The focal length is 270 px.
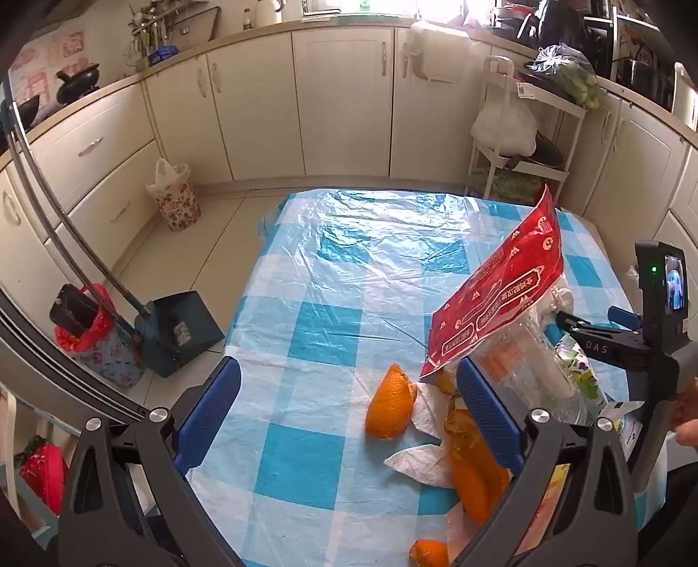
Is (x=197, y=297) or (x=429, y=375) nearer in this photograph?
(x=429, y=375)

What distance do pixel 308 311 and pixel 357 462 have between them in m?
0.14

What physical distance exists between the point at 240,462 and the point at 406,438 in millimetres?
120

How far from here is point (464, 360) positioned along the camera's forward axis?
106 millimetres

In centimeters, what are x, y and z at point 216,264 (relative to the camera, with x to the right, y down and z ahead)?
(-47.8, -6.9, 89.9)

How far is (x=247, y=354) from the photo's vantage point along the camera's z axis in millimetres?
209

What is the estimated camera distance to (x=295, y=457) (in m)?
0.15

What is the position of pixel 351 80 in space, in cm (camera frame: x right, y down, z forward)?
(1.6, -75.1, 78.5)

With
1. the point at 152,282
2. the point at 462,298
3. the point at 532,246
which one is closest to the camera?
the point at 532,246

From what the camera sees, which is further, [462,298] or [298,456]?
[462,298]

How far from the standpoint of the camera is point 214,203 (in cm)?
117.6

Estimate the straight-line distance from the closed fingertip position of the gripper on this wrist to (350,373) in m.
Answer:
0.08

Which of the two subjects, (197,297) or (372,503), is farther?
(197,297)

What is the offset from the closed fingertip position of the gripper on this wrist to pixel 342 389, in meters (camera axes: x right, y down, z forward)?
(-0.003, 0.045, 0.061)

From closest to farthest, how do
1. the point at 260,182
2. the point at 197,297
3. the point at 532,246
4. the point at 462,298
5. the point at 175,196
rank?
the point at 532,246 < the point at 462,298 < the point at 197,297 < the point at 175,196 < the point at 260,182

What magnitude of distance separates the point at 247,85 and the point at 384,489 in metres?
1.21

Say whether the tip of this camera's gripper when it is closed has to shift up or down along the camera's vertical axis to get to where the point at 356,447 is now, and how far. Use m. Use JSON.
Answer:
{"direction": "down", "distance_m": 0.079}

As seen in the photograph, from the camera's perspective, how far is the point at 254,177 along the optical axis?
1.15 metres

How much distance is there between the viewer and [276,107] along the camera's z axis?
0.88 metres

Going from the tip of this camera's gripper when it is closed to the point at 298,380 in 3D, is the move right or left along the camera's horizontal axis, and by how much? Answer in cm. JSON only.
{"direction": "left", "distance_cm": 3.7}

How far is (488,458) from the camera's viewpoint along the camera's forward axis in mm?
122

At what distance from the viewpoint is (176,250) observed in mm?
970

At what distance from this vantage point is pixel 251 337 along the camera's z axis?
0.721 ft

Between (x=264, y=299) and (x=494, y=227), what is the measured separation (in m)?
0.30

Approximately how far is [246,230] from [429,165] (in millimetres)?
806

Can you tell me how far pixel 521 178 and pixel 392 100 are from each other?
0.56 m

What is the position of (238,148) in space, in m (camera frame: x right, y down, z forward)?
(-0.486, -0.603, 1.028)
